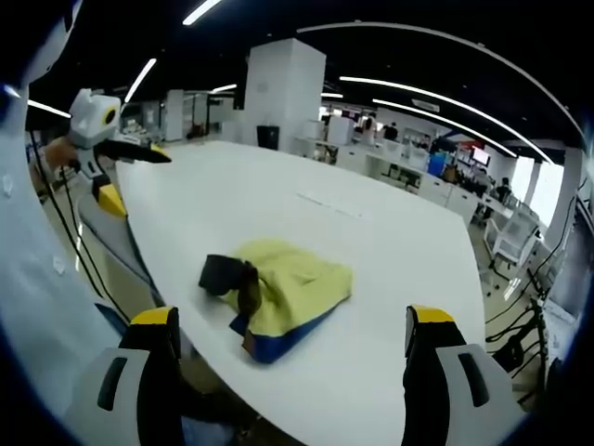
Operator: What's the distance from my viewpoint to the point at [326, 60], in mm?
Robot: 3361 mm
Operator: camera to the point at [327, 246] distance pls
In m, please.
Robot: 0.484 m
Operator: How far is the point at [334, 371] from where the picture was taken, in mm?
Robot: 217 mm
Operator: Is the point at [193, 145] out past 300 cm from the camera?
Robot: nope
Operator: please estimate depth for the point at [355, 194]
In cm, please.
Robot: 83.6 cm
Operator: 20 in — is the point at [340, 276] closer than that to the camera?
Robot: yep
